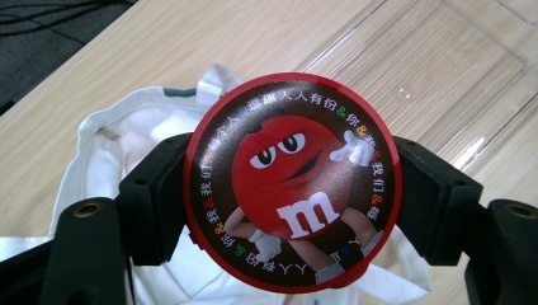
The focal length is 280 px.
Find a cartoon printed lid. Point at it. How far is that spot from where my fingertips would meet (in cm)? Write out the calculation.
Where the fingertips would meet: at (293, 157), depth ≈ 11.2 cm
Cartoon printed lid: at (292, 172), depth ≈ 7.3 cm
Forward = object depth - fingertip depth = 7.3 - 11.2 = -3.9 cm
Right of the fingertips ≈ -0.4 cm
Down from the fingertips ≈ 0.3 cm
Distance = sqrt(forward^2 + right^2 + down^2) = sqrt((-3.9)^2 + (-0.4)^2 + 0.3^2) = 3.9 cm
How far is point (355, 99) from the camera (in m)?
0.073
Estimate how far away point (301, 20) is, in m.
0.352
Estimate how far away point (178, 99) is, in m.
0.269
